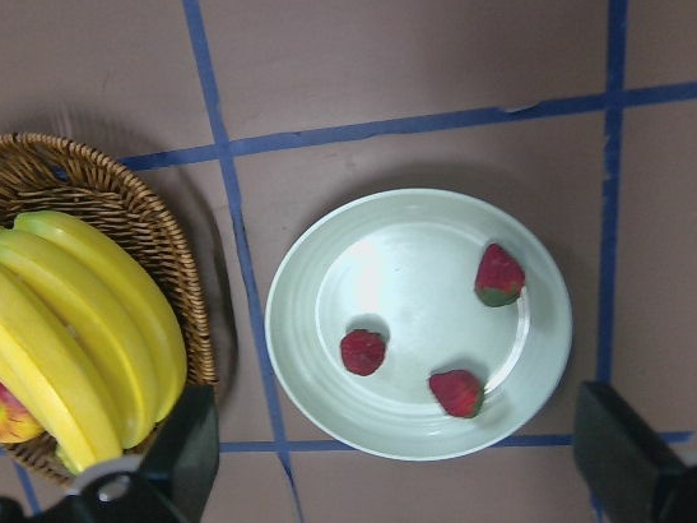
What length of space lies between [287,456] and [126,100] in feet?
0.950

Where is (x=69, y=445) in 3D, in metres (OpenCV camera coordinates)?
(-0.158, 0.104, 0.340)

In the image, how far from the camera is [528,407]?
1.306 ft

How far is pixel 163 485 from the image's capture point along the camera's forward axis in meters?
0.109

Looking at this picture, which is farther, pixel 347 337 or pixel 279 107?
pixel 347 337

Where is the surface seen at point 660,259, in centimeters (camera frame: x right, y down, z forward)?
(19.2, -0.1, 36.5)

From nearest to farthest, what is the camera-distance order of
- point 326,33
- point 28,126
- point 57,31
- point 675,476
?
point 675,476
point 326,33
point 57,31
point 28,126

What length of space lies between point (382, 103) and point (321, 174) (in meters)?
0.058

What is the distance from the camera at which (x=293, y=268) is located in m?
0.384

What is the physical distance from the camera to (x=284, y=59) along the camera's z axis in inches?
13.82

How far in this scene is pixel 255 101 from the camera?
364mm

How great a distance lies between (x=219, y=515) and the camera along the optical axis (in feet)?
1.686

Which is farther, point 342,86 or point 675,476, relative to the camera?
point 342,86

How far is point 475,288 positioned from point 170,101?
224 mm

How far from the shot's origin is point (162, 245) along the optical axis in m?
0.403

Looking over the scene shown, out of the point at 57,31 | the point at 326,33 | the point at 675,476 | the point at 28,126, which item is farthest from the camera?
the point at 28,126

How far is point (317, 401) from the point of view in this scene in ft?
1.377

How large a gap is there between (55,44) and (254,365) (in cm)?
25.2

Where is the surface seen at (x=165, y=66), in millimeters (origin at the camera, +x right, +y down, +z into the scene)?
(-112, -119, 364)

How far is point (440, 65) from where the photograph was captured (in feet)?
1.112

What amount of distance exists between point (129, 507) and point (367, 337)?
11.95 inches

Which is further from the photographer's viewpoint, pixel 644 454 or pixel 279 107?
pixel 279 107

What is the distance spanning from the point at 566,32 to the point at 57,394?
1.113 feet
